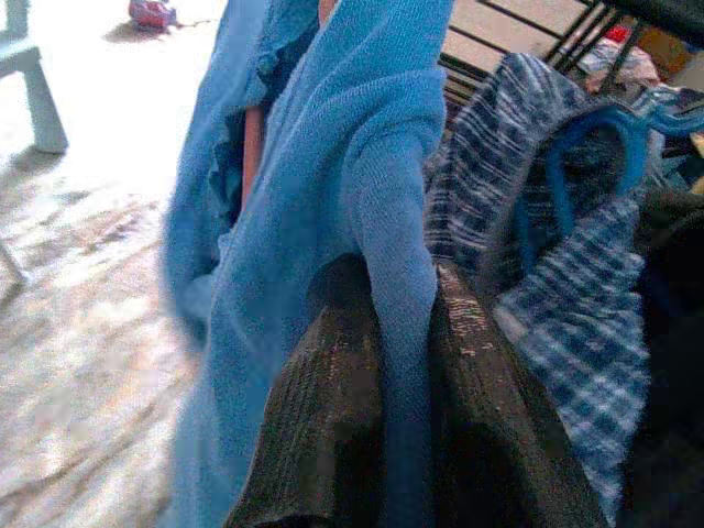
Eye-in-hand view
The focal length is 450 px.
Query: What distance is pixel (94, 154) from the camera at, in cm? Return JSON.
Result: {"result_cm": 116.4}
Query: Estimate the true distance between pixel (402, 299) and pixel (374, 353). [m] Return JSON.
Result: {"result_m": 0.011}
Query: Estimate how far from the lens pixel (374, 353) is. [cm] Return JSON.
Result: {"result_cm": 6.4}
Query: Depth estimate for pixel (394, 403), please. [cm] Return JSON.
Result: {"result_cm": 6.8}
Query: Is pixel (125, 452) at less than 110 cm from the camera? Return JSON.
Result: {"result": true}
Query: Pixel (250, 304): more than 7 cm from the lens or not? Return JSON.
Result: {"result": true}
